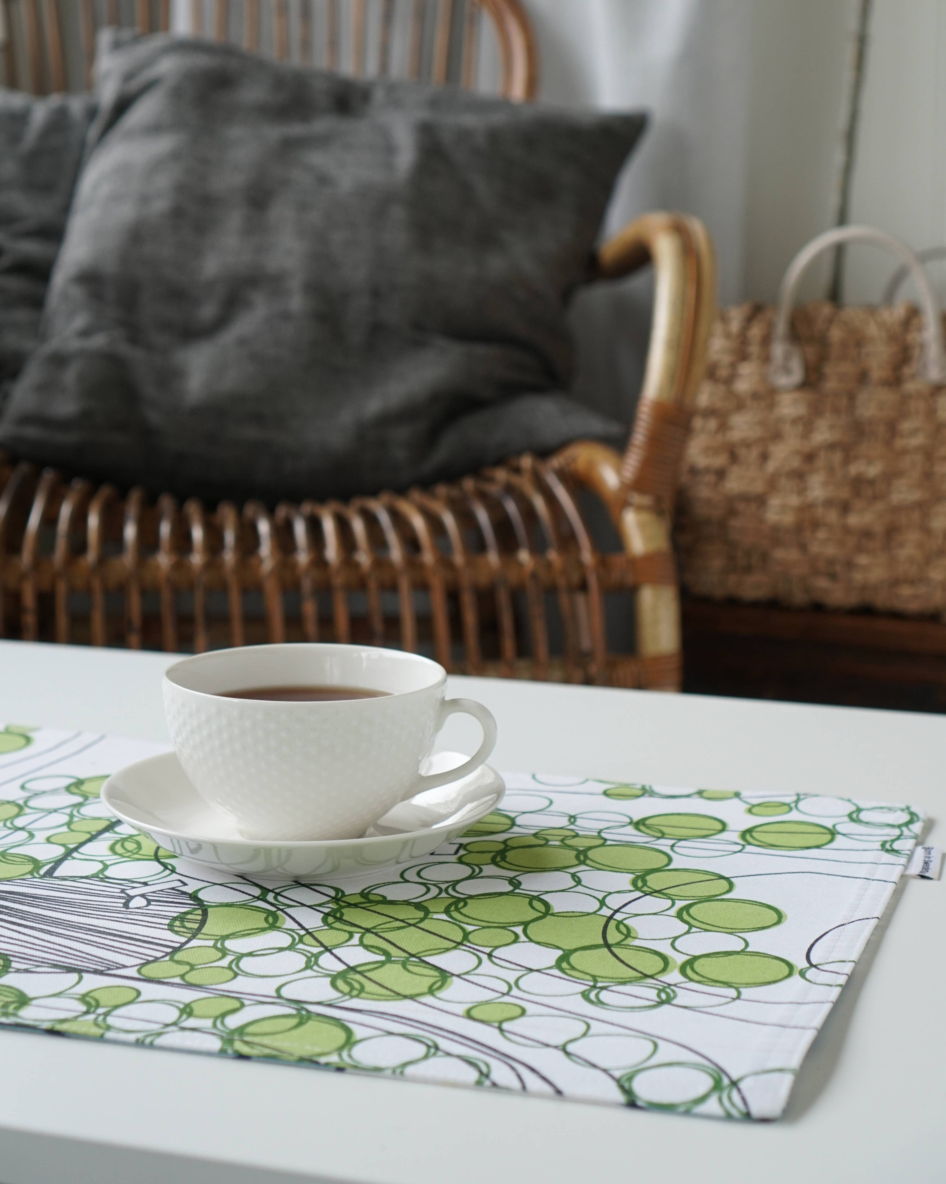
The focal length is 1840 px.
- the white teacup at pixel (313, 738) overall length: 0.122 metres
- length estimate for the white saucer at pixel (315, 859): 0.151 metres
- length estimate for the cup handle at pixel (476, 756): 0.049 metres
